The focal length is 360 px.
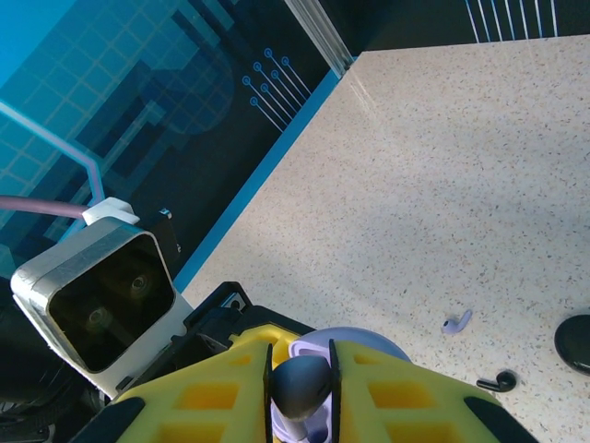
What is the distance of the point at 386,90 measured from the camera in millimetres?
648

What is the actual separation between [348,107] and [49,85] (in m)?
0.501

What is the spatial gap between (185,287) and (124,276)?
0.616m

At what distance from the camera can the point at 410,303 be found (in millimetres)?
412

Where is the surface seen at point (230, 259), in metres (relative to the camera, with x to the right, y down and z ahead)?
(-0.122, 0.063, 0.663)

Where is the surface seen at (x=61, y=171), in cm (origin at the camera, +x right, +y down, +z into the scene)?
(-39.0, -9.0, 59.3)

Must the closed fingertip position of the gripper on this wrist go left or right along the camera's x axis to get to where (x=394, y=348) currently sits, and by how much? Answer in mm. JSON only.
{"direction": "right", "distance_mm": 29}

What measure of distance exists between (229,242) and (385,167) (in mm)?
326

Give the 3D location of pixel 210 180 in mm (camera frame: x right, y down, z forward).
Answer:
(-177, -93, 748)

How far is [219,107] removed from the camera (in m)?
0.712

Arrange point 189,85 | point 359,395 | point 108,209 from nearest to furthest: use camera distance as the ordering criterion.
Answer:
point 359,395 < point 108,209 < point 189,85

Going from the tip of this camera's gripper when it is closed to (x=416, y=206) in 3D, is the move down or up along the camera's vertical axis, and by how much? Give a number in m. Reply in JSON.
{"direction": "up", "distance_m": 0.060}

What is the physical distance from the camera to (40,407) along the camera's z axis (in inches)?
7.51

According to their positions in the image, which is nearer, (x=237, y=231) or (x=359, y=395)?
(x=359, y=395)

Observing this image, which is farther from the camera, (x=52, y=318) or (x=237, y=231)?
(x=237, y=231)

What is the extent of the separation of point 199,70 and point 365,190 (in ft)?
1.275

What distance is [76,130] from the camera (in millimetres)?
589

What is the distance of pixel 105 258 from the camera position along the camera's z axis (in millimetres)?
118

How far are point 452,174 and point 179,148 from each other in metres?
0.489

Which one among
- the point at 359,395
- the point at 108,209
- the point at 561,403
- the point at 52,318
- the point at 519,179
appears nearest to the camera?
the point at 359,395

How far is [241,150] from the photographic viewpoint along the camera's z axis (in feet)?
2.520

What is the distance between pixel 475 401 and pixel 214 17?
2.442 feet

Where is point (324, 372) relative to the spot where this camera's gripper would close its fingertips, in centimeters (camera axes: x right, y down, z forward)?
(0.5, 0.1, -0.7)

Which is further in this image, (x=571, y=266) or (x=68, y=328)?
(x=571, y=266)

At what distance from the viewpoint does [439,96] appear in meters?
0.560

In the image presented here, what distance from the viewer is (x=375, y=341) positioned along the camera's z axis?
0.372 feet

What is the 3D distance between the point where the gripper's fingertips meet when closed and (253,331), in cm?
6.5
